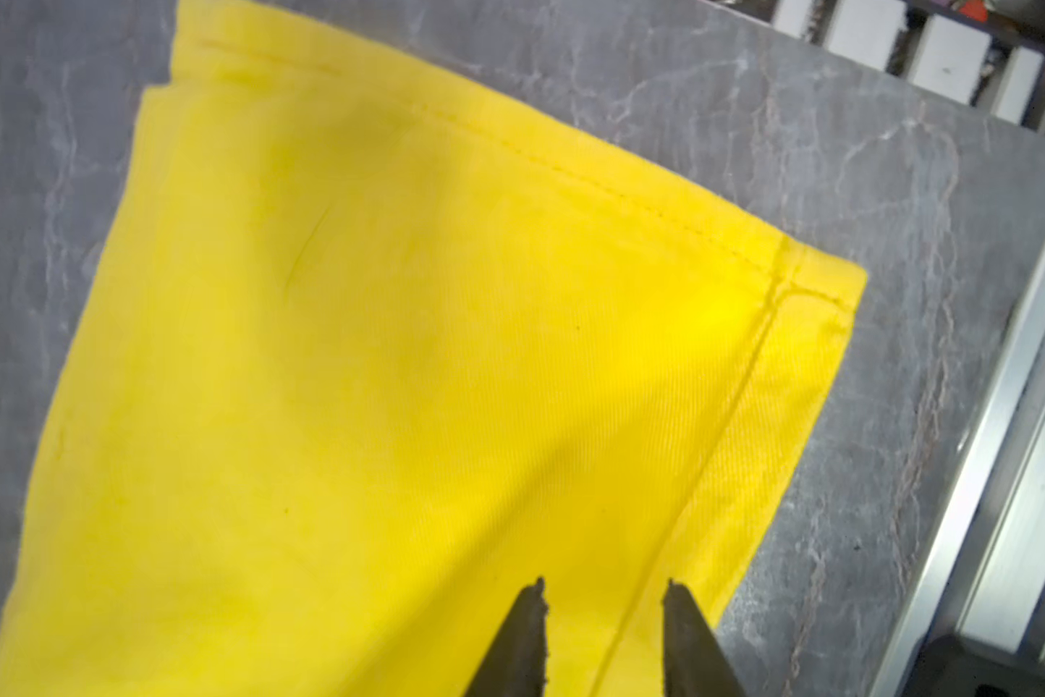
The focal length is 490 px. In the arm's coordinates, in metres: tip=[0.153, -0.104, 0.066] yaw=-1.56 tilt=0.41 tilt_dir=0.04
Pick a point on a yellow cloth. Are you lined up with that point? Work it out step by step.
Yellow cloth: at (448, 361)
Where the gripper would land: (600, 512)
Offset right in the picture ≈ -0.045 m
Offset up in the picture ≈ 0.042 m
Picture right, in the arm's axes = (cos(yaw), sin(yaw)) = (cos(-1.56), sin(-1.56)) = (0.011, -1.000)
Picture up, in the arm's axes = (-sin(yaw), cos(yaw)) = (1.000, 0.011)
Move = offset right × picture right + offset up × picture up = -0.045 × (0.011, -1.000) + 0.042 × (1.000, 0.011) = (0.042, 0.045) m
Goal = tip + move = (0.153, -0.104) + (0.042, 0.045) = (0.195, -0.059) m
Length of the move = √(0.042² + 0.045²) = 0.062 m
Lined up (within 0.02 m)? 0.062 ≥ 0.02, so no
